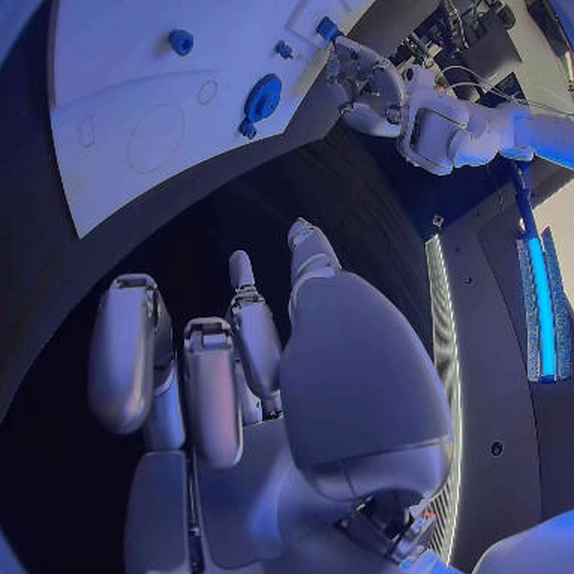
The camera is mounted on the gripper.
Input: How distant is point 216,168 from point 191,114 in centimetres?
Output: I'd say 15.7 centimetres.
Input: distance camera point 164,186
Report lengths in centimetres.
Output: 22.8 centimetres from the camera.
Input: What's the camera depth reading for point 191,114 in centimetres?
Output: The depth is 16.5 centimetres.
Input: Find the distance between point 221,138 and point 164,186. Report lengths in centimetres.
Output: About 9.1 centimetres, straight-line.
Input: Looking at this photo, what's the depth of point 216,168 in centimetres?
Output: I'd say 31.9 centimetres.
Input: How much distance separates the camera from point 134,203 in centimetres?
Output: Its depth is about 19.3 centimetres.
